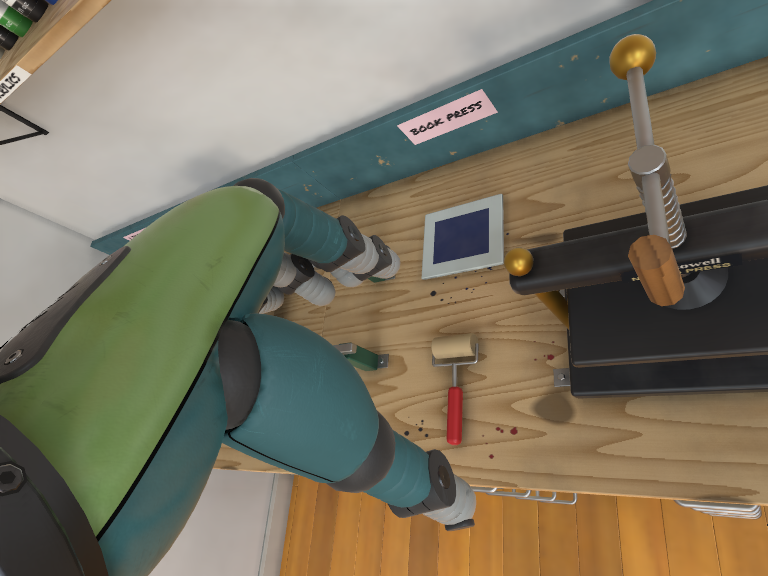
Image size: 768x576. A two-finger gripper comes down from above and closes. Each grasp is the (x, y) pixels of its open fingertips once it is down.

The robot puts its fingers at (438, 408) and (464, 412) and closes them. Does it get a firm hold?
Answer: No

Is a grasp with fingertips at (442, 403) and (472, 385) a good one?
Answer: Yes

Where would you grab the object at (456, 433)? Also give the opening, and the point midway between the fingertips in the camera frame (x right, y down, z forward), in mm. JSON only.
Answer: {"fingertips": [[445, 377], [471, 378]], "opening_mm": 47, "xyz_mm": [120, 145, 801]}

